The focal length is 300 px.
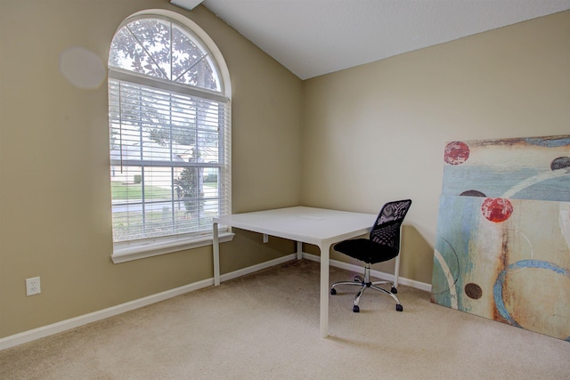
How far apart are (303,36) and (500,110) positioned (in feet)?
5.98

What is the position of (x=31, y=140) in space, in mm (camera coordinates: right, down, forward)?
(-1647, -324, 1929)

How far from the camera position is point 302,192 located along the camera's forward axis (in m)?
3.88

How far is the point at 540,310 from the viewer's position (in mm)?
2125

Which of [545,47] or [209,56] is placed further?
[209,56]

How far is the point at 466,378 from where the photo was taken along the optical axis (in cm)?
166

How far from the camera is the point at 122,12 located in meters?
2.27

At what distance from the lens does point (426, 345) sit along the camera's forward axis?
1965 mm

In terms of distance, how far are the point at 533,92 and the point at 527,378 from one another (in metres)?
1.97

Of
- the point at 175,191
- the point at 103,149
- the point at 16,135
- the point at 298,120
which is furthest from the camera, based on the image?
the point at 298,120

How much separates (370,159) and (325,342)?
1.92 m

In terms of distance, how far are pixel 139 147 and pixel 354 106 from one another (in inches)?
87.5

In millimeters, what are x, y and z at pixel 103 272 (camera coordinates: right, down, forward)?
(-1400, 640, 2293)

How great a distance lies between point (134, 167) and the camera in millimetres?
2436

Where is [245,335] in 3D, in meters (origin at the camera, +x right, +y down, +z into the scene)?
(-0.28, 1.02, 2.09)

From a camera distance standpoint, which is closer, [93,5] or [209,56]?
[93,5]

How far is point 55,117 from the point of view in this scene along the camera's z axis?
202cm

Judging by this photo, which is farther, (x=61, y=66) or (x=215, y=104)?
(x=215, y=104)

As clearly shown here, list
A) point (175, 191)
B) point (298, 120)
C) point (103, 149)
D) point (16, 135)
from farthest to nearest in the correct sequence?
point (298, 120)
point (175, 191)
point (103, 149)
point (16, 135)

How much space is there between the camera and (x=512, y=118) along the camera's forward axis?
236 centimetres

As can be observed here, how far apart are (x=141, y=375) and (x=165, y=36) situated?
2568 mm

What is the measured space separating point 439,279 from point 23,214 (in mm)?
3156

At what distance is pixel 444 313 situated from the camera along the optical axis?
241 centimetres
